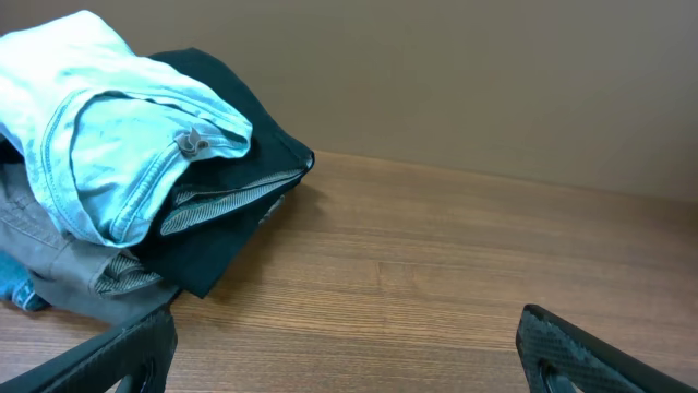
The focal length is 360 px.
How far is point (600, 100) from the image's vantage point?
0.578 metres

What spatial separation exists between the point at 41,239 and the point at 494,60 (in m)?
0.580

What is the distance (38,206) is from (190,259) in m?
0.111

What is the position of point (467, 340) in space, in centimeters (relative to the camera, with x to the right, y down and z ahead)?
(10.5, 12.7, 31.4)

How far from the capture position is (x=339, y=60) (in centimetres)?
53.7

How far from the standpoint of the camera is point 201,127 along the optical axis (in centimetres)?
31.1

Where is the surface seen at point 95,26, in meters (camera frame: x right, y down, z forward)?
(-0.238, -0.160, 0.328)

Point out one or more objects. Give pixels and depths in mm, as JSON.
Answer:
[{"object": "black garment", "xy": [235, 186], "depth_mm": 326}, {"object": "pale light-blue T-shirt", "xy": [104, 126], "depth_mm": 247}]

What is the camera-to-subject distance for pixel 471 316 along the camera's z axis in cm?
34.0

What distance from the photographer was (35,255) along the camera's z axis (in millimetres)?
239

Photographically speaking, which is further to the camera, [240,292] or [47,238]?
[240,292]

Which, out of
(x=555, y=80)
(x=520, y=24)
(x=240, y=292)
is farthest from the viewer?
(x=555, y=80)

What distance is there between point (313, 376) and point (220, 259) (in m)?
0.115

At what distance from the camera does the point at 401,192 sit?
53.2 cm

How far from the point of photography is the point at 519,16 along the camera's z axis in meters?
0.507

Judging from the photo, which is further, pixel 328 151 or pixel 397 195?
pixel 328 151

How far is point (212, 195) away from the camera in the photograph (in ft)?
1.002

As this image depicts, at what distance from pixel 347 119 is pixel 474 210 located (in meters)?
0.249
